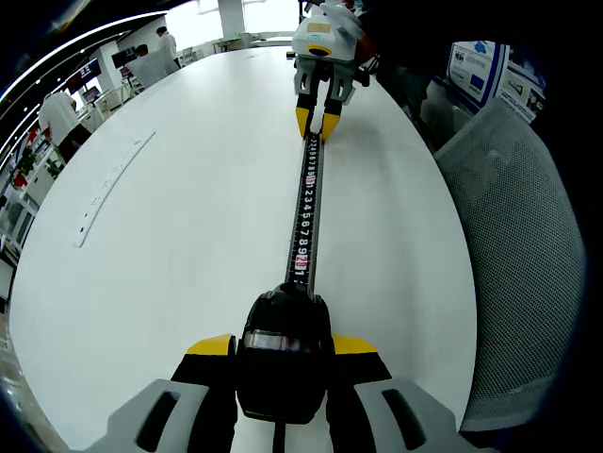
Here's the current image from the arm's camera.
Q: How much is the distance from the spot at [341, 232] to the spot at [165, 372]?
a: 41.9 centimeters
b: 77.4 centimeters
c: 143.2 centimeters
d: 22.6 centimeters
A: d
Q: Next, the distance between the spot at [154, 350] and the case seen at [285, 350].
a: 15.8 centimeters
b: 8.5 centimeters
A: a
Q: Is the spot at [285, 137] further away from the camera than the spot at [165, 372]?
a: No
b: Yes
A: b
